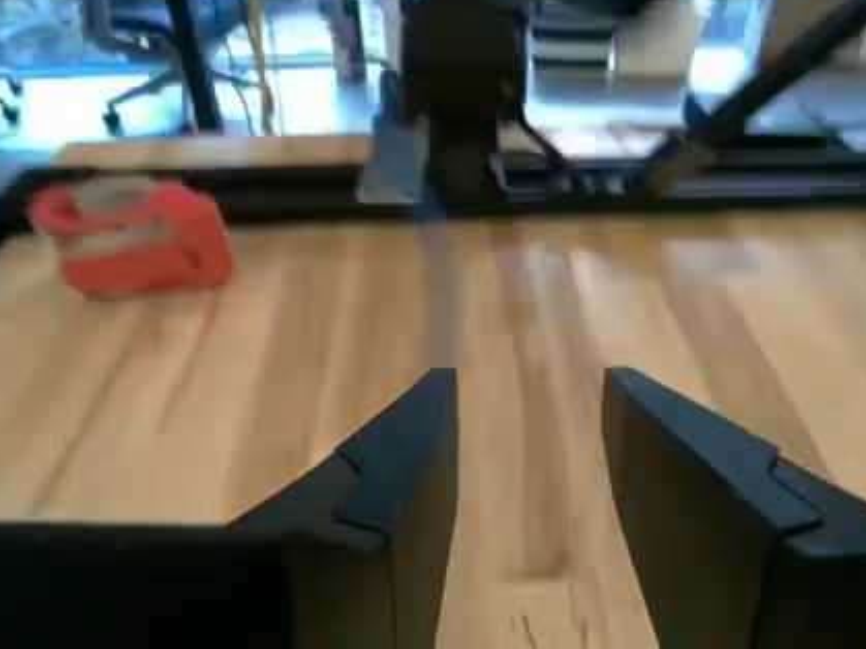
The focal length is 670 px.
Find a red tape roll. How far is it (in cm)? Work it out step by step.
Position in the image: (133, 234)
Endpoints: (54, 243), (224, 224)
Size in pixels = √((224 - 54)² + (243 - 224)²) = 171 px
Physical size ≈ 11.2 cm
Distance = focal length × physical size / size in pixels = 670 × 11.2 / 171 = 43.9 cm
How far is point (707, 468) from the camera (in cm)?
6.8
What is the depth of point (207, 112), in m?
2.200
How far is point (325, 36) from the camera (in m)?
3.325
